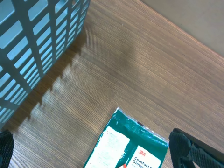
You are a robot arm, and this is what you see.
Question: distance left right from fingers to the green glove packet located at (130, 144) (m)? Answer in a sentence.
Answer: Taken left-right from the claw, the green glove packet located at (130, 144) is located 0.075 metres right.

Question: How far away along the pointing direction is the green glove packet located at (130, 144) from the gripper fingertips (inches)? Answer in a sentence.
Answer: The gripper's remaining advance to be level with the green glove packet located at (130, 144) is 5.8 inches.

